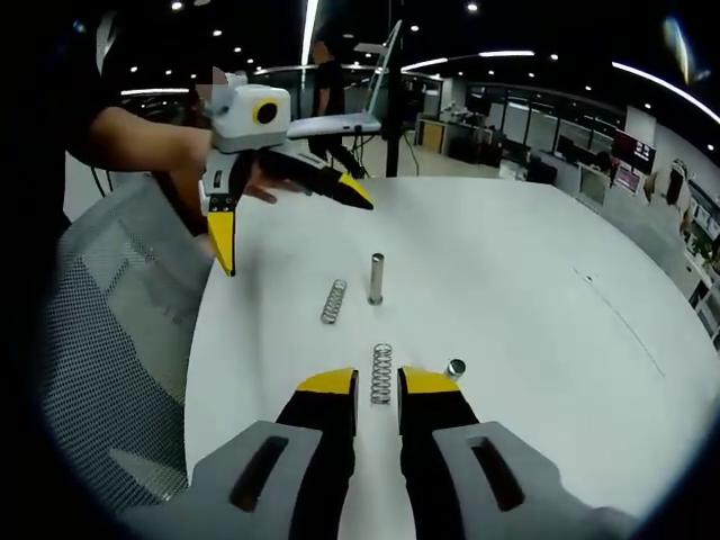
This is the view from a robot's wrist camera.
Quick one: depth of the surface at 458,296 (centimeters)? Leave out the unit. 26.5
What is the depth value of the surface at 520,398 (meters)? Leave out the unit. 0.157
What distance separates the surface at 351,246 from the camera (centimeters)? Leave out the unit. 34.1
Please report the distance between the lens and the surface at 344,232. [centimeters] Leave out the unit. 37.5
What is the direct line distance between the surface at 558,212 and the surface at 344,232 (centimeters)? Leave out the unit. 66.5
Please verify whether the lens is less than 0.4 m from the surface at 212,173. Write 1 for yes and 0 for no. 1
